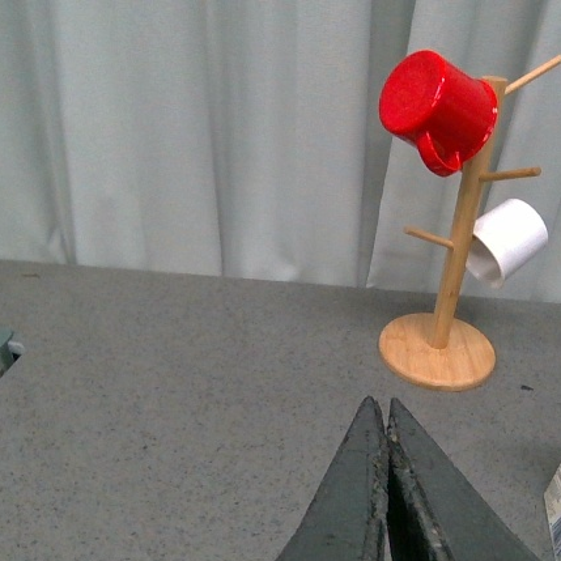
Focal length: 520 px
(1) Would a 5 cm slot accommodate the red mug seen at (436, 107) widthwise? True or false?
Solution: false
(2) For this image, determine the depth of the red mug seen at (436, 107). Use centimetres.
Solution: 38.2 cm
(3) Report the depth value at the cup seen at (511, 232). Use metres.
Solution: 0.505 m
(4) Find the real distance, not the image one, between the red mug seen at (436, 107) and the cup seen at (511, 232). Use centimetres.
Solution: 17.3 cm
